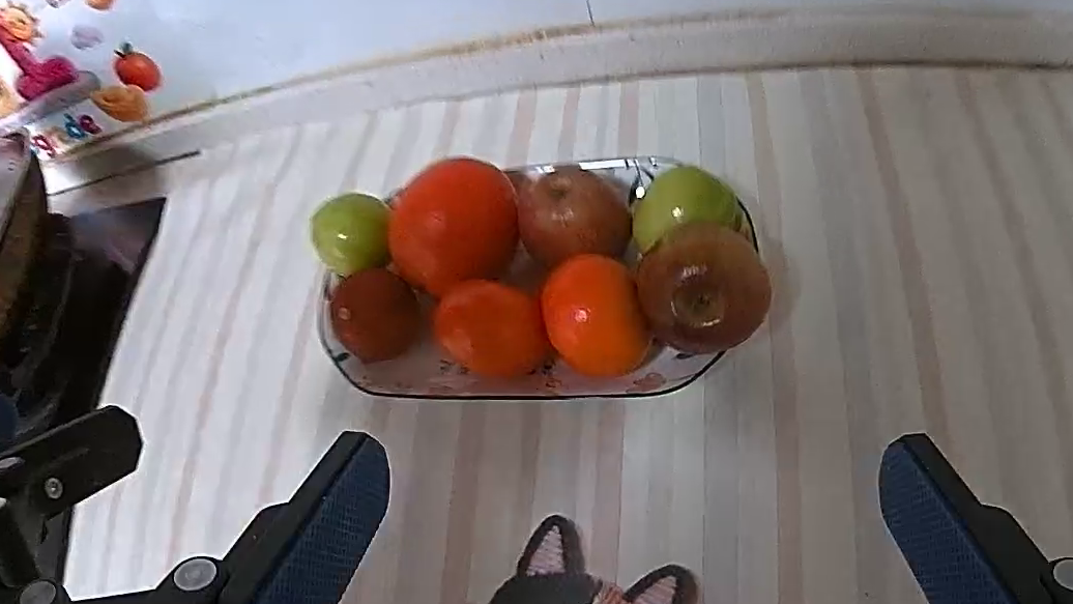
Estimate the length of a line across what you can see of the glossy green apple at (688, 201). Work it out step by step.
True size ≈ 5.7 cm
Opposite edges: (632, 216), (733, 190)
Apparent size = √((733 − 632)² + (216 − 190)²) = 104 px
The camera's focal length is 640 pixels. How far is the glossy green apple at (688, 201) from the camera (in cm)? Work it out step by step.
Depth = focal length × true size ÷ apparent size = 640 × 5.7 ÷ 104 = 35.1 cm
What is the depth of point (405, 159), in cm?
47.8
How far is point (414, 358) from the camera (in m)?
0.369
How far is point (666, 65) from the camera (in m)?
0.473
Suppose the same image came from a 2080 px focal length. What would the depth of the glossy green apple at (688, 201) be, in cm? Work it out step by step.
Depth = focal length × true size ÷ apparent size = 2080 × 5.7 ÷ 104 = 114.0 cm
